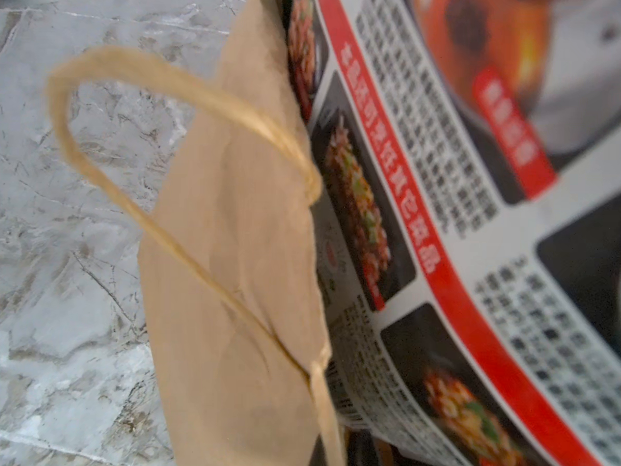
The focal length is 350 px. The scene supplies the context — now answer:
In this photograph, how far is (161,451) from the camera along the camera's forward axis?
33.0 cm

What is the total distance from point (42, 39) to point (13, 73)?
0.050 m

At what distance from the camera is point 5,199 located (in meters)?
0.381

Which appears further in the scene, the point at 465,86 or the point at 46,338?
the point at 46,338

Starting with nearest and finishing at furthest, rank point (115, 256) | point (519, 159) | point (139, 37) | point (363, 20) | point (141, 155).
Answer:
point (519, 159) < point (363, 20) < point (115, 256) < point (141, 155) < point (139, 37)

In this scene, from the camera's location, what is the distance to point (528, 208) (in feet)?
0.159

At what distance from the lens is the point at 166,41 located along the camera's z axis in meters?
0.462

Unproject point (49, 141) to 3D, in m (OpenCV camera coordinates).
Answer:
(-0.270, -0.089, 0.405)

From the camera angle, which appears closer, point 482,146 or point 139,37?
point 482,146

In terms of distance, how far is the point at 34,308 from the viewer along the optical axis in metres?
0.354

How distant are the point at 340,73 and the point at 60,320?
1.246ft

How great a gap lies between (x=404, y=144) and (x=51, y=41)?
517 mm

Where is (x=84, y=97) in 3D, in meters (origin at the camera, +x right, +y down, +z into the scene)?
(-0.246, -0.139, 0.425)

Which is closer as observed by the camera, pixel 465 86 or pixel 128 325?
pixel 465 86

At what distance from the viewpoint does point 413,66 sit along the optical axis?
6.1cm

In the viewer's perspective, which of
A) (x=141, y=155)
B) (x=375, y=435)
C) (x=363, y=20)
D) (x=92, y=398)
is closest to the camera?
(x=363, y=20)

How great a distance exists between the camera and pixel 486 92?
0.165ft

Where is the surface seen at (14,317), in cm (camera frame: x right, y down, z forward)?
(-26.9, 7.4, 34.9)

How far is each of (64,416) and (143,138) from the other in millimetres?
269

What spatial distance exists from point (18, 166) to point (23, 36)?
149mm

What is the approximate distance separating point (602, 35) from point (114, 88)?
0.485 metres

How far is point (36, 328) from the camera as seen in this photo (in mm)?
349

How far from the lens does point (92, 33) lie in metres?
0.450
